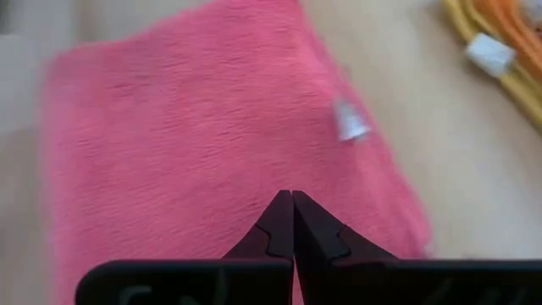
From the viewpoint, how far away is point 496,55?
148 mm

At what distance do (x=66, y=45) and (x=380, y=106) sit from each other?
0.189m

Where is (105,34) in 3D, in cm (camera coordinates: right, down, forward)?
(-10.0, -7.3, 16.7)

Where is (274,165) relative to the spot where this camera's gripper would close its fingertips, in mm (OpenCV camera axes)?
(-8, -13, 31)

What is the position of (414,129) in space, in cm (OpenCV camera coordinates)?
(8.0, -1.4, 15.0)

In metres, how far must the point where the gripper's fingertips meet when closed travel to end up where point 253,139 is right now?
0.047

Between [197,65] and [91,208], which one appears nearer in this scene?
[91,208]

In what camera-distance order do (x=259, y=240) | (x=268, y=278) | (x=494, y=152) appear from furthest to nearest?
(x=494, y=152)
(x=259, y=240)
(x=268, y=278)

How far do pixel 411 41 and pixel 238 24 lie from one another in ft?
0.350

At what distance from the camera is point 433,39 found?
0.170 meters

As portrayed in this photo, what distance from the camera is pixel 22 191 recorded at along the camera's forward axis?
0.136m

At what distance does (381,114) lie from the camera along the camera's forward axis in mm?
153

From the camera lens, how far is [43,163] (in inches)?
5.52

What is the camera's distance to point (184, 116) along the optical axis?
14.7 cm

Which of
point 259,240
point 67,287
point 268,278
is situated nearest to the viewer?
point 268,278

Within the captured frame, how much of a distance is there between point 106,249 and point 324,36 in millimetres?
166

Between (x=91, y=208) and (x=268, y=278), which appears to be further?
(x=91, y=208)

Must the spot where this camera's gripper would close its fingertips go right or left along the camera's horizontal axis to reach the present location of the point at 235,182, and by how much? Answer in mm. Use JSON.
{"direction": "left", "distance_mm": 27}

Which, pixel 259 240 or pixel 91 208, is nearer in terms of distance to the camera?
pixel 259 240

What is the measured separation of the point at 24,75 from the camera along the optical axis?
0.157 m

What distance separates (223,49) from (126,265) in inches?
5.71

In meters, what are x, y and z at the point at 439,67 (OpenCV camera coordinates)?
(0.102, -0.052, 0.164)

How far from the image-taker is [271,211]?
85 millimetres

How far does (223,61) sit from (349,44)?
0.077 meters

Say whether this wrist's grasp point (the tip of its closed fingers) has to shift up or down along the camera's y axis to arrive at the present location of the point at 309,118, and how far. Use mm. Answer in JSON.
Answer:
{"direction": "up", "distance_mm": 38}

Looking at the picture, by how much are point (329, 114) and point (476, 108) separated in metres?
0.086

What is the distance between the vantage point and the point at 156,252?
0.125 metres
